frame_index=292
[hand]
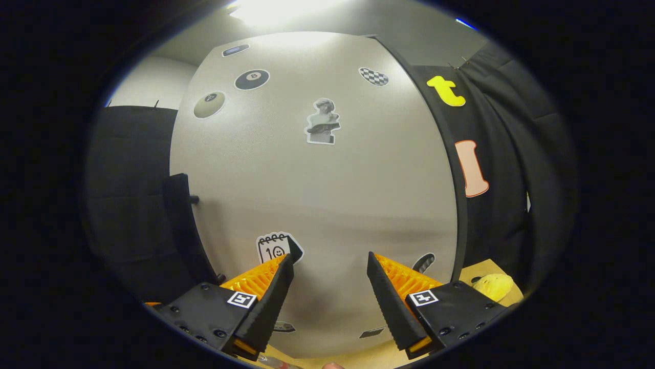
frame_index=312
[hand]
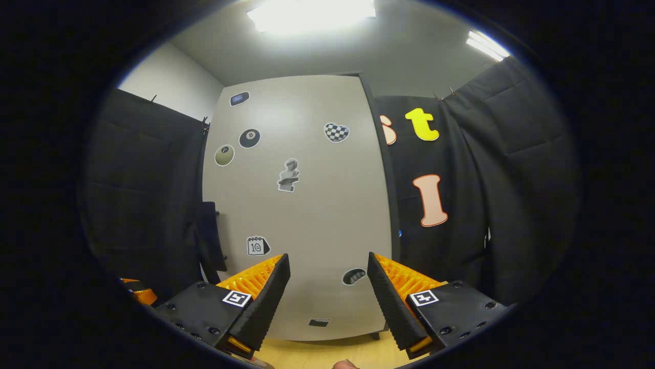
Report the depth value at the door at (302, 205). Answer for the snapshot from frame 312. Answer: 27.7 centimetres
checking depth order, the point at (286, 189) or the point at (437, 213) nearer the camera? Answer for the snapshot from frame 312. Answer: The point at (286, 189)
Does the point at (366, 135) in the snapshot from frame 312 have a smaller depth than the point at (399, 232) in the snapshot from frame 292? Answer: No
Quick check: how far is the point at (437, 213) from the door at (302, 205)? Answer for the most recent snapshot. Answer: 74.8 centimetres
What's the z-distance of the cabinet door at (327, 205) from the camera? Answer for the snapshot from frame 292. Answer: 15.4 centimetres
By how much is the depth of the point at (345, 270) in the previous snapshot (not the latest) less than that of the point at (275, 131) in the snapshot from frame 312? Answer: 14.0 centimetres
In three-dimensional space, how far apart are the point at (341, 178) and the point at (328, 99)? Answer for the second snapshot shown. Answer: 20.2 centimetres
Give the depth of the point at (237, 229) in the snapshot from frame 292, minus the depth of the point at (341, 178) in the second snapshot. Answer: -15.3 centimetres
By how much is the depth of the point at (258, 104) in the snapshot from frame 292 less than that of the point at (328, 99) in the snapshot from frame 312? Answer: 16.0 centimetres
